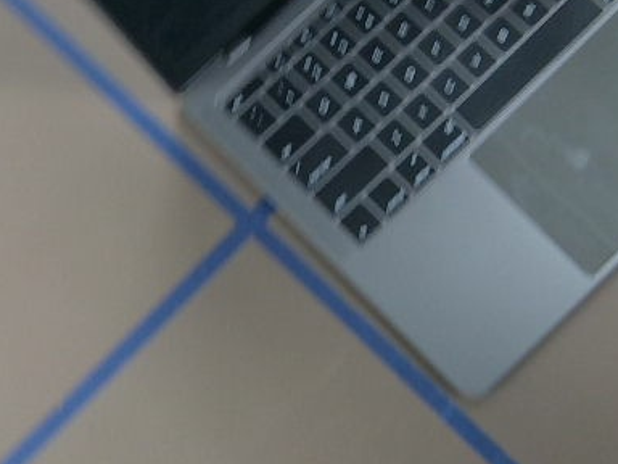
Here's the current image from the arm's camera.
[INFO] depth to the spot at pixel (135, 290): 38.0cm
[INFO] the spot at pixel (552, 371) observed depth: 37.2cm
[INFO] camera-to-spot at pixel (430, 340) distance: 36.9cm
[INFO] camera range to the spot at pixel (144, 173): 38.5cm
[INFO] measured depth of the spot at pixel (142, 269): 38.0cm
[INFO] the spot at pixel (404, 352) depth (from camera): 37.4cm
[INFO] the spot at pixel (552, 371) → the spot at pixel (144, 173) length: 22.9cm
